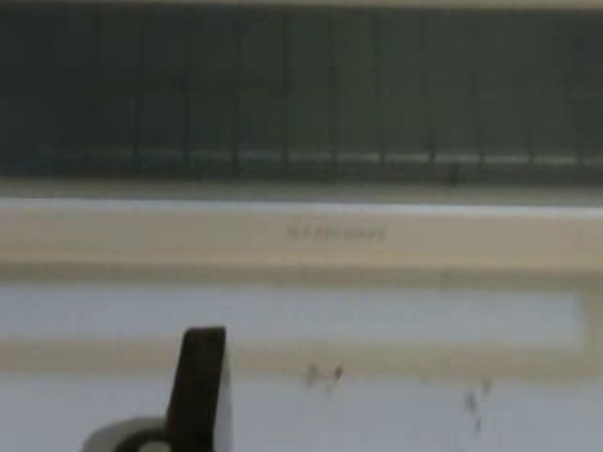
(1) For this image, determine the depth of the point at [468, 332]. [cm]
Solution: Maybe 55.4 centimetres.
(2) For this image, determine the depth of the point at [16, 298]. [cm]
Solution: Maybe 55.1 centimetres.
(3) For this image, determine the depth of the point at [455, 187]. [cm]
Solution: Maybe 53.5 centimetres.
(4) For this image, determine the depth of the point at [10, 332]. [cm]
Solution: Maybe 54.2 centimetres.
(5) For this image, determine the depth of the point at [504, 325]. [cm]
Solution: Maybe 55.6 centimetres.
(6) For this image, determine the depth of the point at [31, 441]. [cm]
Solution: Maybe 51.7 centimetres.
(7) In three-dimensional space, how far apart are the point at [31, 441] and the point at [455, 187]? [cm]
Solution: Somewhere around 22.3 centimetres.
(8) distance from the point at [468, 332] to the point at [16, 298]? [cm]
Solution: About 21.6 centimetres, straight-line.
